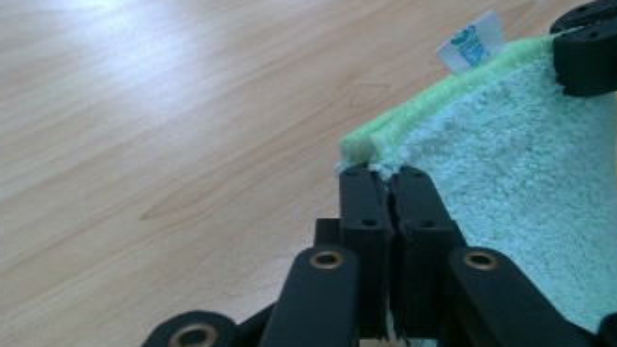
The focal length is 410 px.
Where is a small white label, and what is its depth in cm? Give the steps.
Position in the image: (472, 41)
Edges: (444, 64), (500, 26)
Size in pixels = sqrt((500 - 444)^2 + (64 - 26)^2) = 68 px
Physical size: about 2.1 cm
Depth = focal length * physical size / size in pixels = 410 * 2.1 / 68 = 12.7 cm
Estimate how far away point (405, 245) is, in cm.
8.2
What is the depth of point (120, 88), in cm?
22.6
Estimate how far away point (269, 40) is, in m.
0.26
